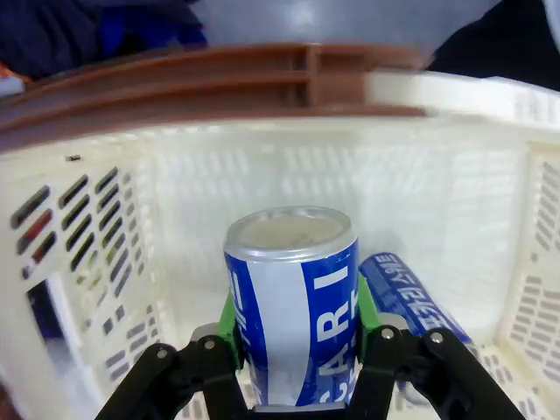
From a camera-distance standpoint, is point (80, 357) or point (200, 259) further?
point (200, 259)

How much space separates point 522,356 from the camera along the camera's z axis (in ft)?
0.79

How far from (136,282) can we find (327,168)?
176 mm

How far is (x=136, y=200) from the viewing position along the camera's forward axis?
9.21 inches

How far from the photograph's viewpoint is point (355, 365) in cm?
12.0

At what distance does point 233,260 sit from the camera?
106mm

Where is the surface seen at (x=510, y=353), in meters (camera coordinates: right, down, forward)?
(0.253, 0.153, 0.259)

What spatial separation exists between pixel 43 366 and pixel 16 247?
0.06 m

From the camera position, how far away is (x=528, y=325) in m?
0.24

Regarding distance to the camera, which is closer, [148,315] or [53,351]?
[53,351]

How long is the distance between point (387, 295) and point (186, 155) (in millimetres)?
189

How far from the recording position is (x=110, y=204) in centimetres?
19.4

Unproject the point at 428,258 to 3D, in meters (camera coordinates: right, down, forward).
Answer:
(0.136, 0.040, 0.270)

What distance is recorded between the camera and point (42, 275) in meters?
0.12

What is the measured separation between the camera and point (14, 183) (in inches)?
4.07

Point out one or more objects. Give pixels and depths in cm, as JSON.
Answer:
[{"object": "held blue can", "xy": [292, 302], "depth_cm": 10.2}]

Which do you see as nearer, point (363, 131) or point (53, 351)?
point (53, 351)

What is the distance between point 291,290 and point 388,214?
0.604 ft
